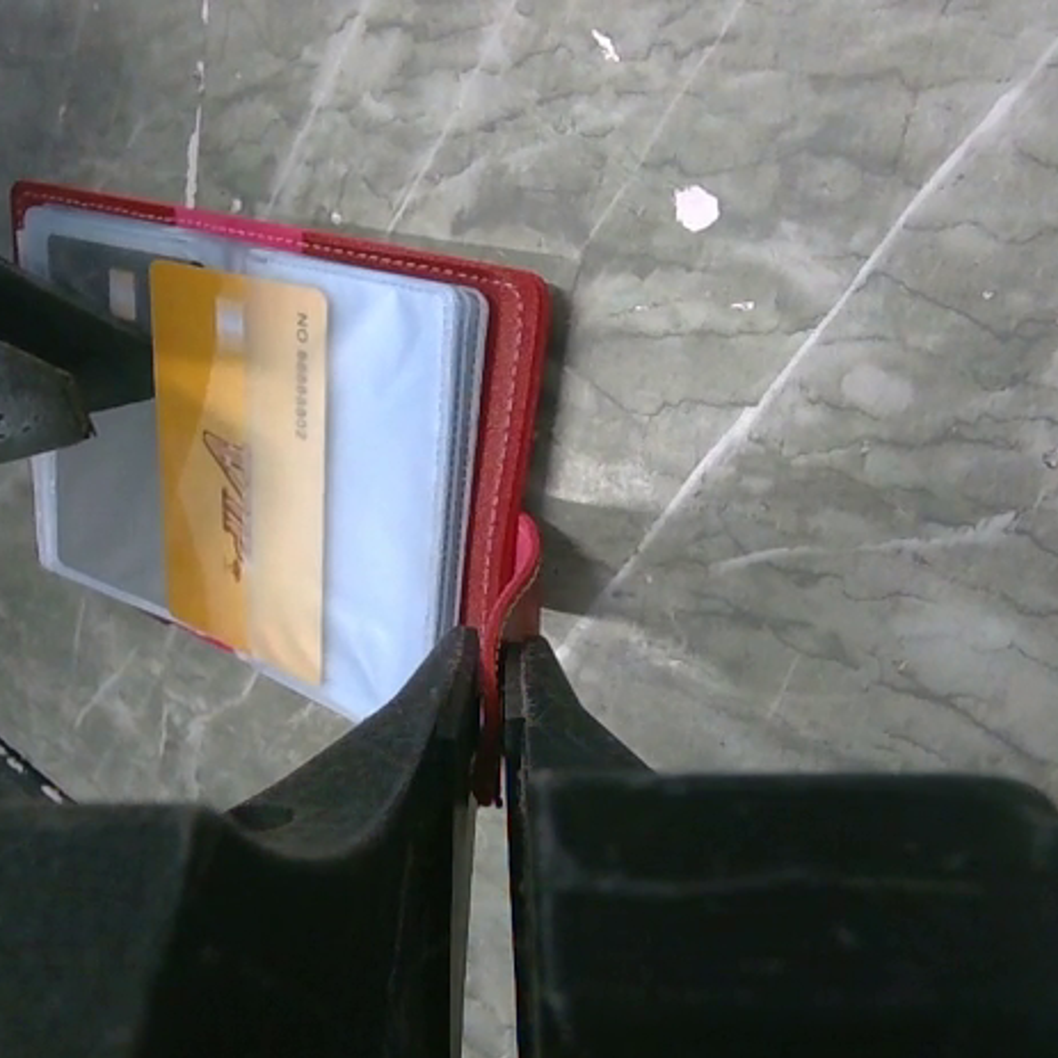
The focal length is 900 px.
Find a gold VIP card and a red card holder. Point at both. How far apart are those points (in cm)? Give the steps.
Gold VIP card: at (238, 341), depth ≈ 18.4 cm
Red card holder: at (503, 547), depth ≈ 16.5 cm
Gap in the image plane ≈ 6.9 cm
Depth gap = 18.4 − 16.5 = 1.9 cm
Distance = √(gap in the image plane² + depth gap²) = √(6.9² + 1.9²) = 7.2 cm
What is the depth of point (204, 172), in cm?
19.4
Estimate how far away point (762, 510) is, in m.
0.146
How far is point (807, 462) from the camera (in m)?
0.141
